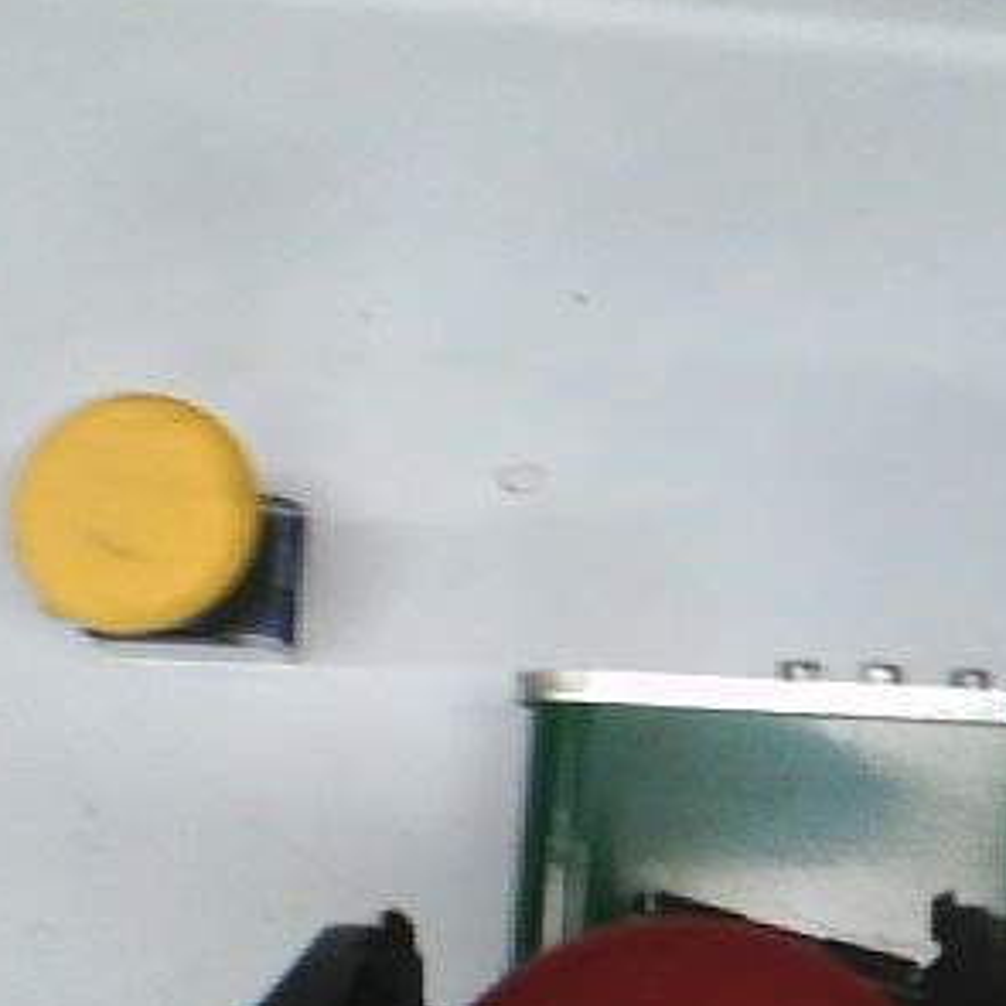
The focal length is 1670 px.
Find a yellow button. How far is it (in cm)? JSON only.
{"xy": [138, 506], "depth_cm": 25.9}
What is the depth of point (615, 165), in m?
0.350
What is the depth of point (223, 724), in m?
0.327
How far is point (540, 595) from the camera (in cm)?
33.5
